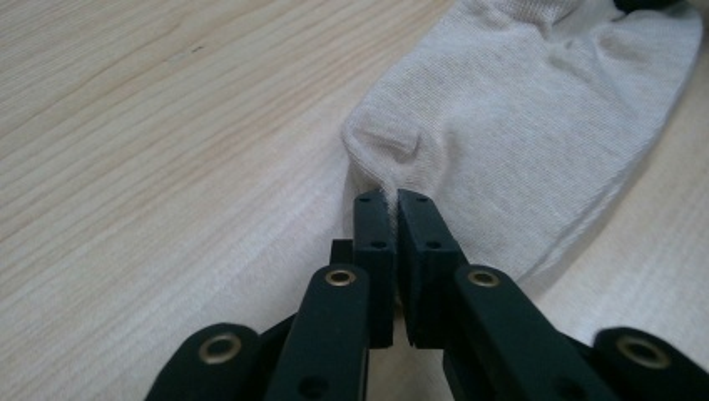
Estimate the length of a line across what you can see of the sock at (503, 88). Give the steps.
Real size ≈ 9.1 cm
Endpoints: (421, 40), (636, 166)
Apparent size = √((636 − 421)² + (166 − 40)²) = 249 px
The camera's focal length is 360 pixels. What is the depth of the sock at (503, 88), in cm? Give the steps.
Distance = focal length × real size / apparent size = 360 × 9.1 / 249 = 13.2 cm
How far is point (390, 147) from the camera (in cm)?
11.9
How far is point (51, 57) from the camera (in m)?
0.163
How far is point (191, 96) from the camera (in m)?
0.151
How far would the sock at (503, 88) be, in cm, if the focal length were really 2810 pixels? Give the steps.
Distance = focal length × real size / apparent size = 2810 × 9.1 / 249 = 102.7 cm
